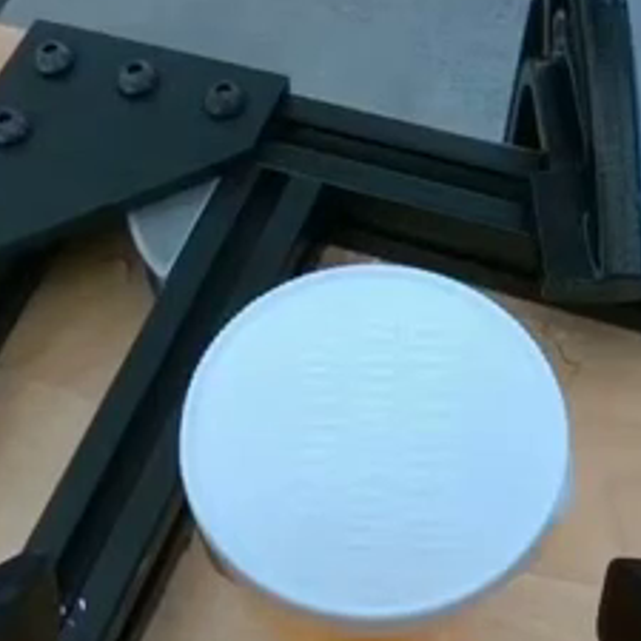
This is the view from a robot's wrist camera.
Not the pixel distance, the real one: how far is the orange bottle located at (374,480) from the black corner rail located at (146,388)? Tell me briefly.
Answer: Roughly 7.0 cm in a straight line.
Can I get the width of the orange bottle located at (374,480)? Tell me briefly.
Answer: The orange bottle located at (374,480): about 4.5 cm.
